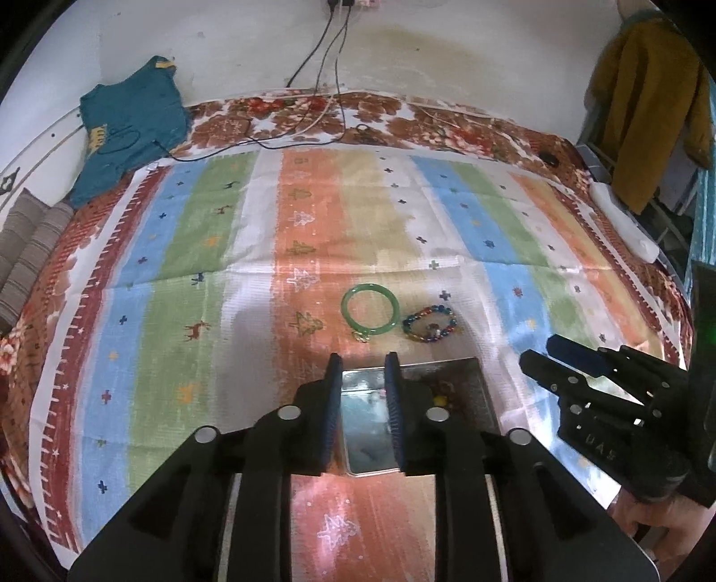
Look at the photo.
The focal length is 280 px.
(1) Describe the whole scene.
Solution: A striped cloth with small printed figures is spread over a floral cover, with a shiny metal tray, a green bangle and a beaded bracelet on it. Black gripper jaws extend in from the bottom, and another black gripper with a hand near it is on the right. Behind are a pale wall with hanging cables, a teal cloth on the left and a brown garment on the right.
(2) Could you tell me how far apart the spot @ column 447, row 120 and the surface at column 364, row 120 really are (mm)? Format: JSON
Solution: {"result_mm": 303}
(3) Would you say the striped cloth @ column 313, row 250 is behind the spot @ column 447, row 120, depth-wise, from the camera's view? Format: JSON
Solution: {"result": false}
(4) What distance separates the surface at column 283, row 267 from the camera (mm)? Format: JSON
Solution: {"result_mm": 366}
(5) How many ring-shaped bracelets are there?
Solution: Two
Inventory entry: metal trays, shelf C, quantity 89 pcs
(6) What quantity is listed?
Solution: 89 pcs
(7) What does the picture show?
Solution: Black grippers reach over a colorful striped cloth holding a metal tray, a green bangle and a beaded bracelet.
